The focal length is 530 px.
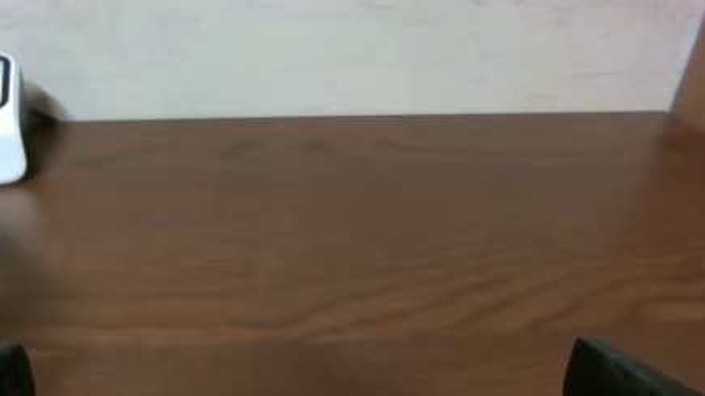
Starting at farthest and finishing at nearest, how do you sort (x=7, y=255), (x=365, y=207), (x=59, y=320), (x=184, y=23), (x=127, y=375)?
(x=184, y=23) → (x=365, y=207) → (x=7, y=255) → (x=59, y=320) → (x=127, y=375)

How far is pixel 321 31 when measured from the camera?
0.57 m

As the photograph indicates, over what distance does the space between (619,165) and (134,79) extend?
51.8 centimetres

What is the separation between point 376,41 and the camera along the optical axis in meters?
0.59

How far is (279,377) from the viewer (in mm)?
295

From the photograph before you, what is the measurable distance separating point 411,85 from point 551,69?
0.554 feet

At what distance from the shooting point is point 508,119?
0.65 meters

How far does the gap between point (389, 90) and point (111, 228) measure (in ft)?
1.17

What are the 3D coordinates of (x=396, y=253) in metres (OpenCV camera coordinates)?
(0.032, 0.042, 0.407)

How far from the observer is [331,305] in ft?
1.15

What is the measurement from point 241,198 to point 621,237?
0.32m

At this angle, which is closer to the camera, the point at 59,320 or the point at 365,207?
the point at 59,320

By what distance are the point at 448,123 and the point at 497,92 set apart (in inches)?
3.06

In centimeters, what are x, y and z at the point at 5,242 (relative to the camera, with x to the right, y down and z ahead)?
(-26.3, 3.3, 37.2)

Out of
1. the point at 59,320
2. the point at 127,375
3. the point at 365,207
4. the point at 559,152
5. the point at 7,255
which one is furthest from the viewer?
the point at 559,152

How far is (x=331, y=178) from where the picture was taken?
497mm

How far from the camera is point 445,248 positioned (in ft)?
1.37

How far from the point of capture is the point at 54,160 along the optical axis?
487mm

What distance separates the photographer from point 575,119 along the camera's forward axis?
2.176 feet

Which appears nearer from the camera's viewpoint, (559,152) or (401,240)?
(401,240)

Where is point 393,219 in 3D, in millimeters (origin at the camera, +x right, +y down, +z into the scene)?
(33, 18, 447)

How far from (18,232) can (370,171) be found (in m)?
0.31
